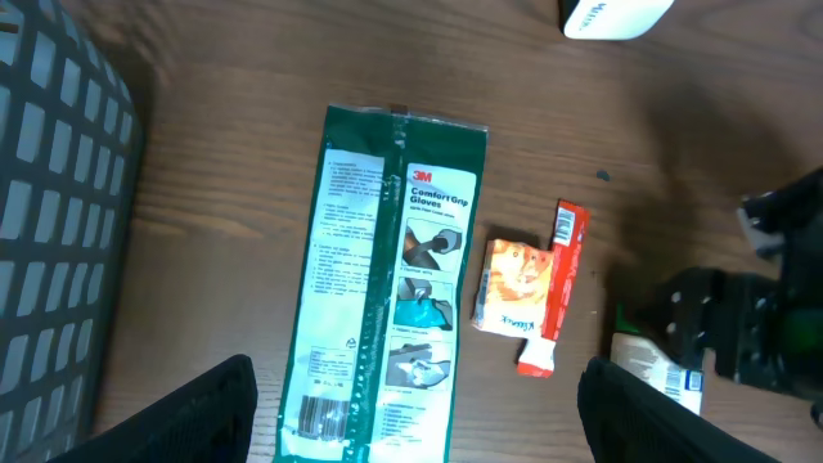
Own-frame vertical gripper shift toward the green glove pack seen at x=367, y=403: Down.
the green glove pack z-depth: 12.7 inches.
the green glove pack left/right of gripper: Left.
